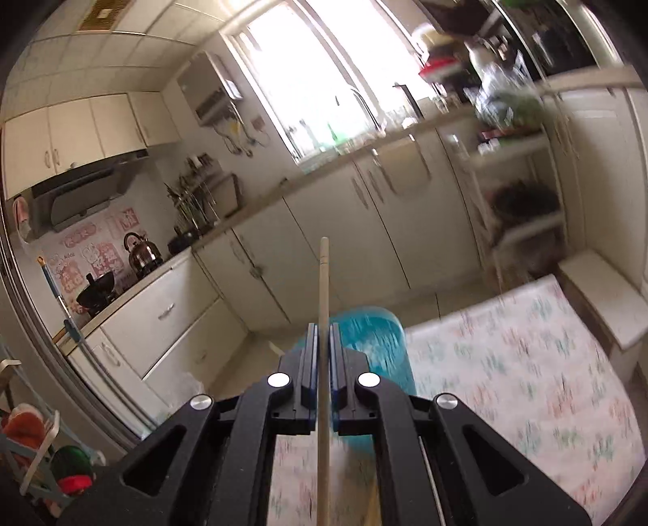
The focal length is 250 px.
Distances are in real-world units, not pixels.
Please give distance of the point at (x=281, y=336) from the point at (x=230, y=158). Tell me briefly. approx 4.3 ft
What's the z-distance of the point at (x=228, y=321) from the camera? Tell me briefly. About 5.0 ft from the camera.
Tell me the distance between the camera and the point at (x=237, y=168). Tell me briefly. Estimated at 5.4 ft.
The point at (x=230, y=158) — depth? Tell me briefly. About 5.3 ft.
What depth does the camera see the point at (x=281, y=336) at? Tell me briefly. Depth: 5.0 ft.
The point at (x=282, y=215): how much farther than the point at (x=271, y=393)? Tell me briefly. 3.5 ft more distance.
How far is the point at (x=196, y=127) from me, looking through this camera? Tell me briefly. About 5.0 ft.
Report the point-to-point distance between the point at (x=196, y=127) and the point at (x=237, y=168). Answer in a sentence. It's about 1.8 ft.
